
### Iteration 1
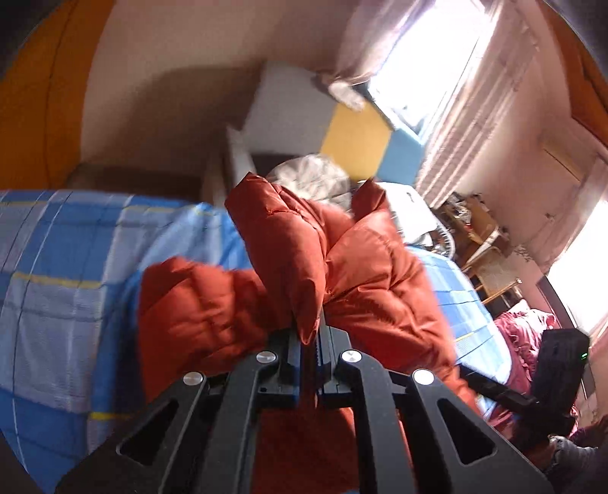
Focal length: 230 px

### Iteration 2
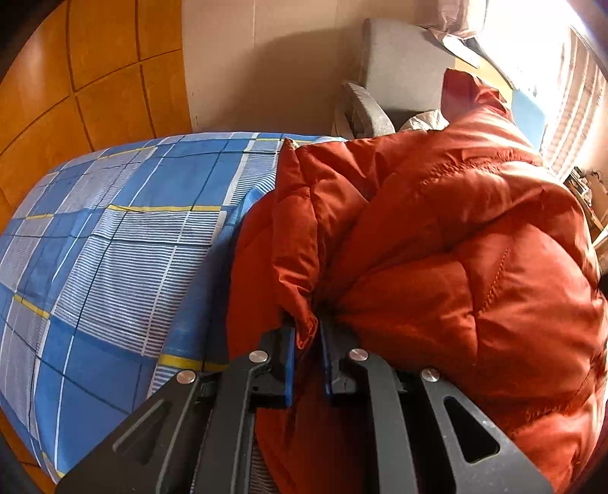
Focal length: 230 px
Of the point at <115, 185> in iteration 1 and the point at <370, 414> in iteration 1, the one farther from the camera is the point at <115, 185> in iteration 1.
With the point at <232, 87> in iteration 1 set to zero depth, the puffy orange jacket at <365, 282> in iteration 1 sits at -79.0 cm.
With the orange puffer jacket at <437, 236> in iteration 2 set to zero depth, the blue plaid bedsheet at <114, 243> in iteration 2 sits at 11.2 cm.
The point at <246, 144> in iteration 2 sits 30.9 cm from the camera.
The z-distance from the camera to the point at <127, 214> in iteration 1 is 29.0 cm.
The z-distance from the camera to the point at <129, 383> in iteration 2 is 12.4 cm.
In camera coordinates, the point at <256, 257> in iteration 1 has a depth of 11.1 cm.
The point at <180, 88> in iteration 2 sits 91.3 cm from the camera.
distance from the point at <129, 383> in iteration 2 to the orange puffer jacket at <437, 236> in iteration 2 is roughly 21.8 cm
